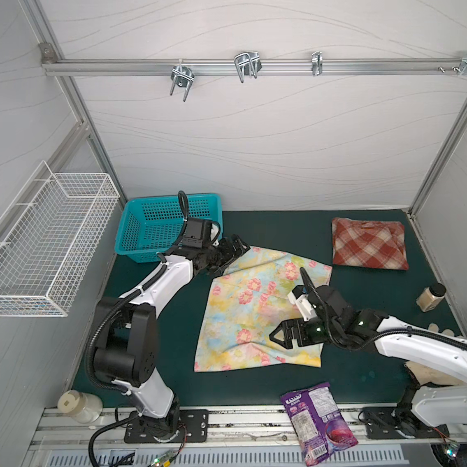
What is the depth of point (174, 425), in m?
0.673
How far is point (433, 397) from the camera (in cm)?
60.8
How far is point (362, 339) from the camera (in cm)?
59.4
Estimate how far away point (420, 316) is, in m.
0.971
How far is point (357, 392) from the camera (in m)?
0.808
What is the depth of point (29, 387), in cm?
72.7
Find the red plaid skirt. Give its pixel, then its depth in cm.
(370, 243), 110.7 cm
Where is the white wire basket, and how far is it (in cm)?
(38, 256), 70.1 cm
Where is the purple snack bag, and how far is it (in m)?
(321, 427), 0.725 m
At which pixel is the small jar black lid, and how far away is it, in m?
(432, 296), 0.901 m
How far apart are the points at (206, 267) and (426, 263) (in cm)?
81.7
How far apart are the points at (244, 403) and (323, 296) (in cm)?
41.9
